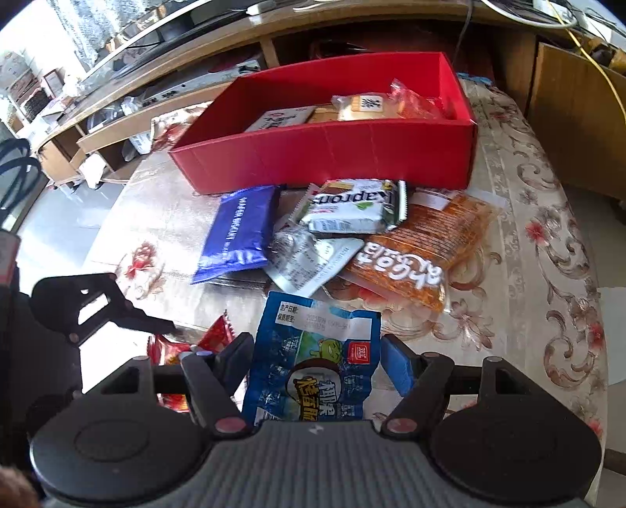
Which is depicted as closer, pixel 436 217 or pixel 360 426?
pixel 360 426

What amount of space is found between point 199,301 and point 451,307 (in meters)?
0.202

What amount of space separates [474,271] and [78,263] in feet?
4.360

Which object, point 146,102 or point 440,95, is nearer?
point 440,95

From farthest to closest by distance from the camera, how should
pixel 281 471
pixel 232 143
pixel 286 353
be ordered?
pixel 232 143 > pixel 286 353 > pixel 281 471

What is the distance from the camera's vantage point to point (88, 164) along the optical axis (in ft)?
2.499

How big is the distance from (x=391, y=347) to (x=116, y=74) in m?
0.974

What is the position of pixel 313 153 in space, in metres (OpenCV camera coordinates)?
(-0.002, -0.099, 0.229)

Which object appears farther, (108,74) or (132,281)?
(108,74)

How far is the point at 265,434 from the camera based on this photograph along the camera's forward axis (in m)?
0.054

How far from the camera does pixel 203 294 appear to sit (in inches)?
9.48

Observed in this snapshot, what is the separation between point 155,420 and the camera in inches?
2.02

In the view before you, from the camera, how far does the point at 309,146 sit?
222mm

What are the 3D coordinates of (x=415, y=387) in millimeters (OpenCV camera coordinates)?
(28, 32, 73)

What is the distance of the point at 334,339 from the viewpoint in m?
0.132

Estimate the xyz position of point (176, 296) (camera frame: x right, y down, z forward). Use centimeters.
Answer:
(-12.8, 2.2, 24.7)

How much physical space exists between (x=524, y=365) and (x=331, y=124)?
0.222m

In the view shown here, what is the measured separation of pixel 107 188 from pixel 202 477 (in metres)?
1.431

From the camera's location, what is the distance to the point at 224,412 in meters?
0.061

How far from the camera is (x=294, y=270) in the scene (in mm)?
208

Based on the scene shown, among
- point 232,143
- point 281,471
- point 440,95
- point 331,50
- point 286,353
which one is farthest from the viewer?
point 331,50

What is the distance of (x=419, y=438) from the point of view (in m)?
0.053

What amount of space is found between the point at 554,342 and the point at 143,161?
0.578 meters
